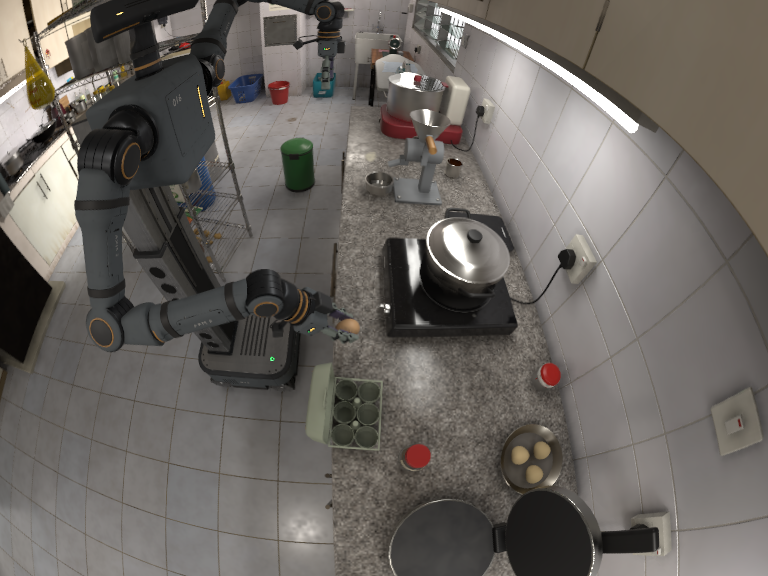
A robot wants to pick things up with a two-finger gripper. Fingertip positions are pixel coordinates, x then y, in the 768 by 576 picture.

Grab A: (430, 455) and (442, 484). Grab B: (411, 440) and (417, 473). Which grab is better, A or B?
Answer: B

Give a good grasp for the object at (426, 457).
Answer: [[409, 441], [420, 471]]

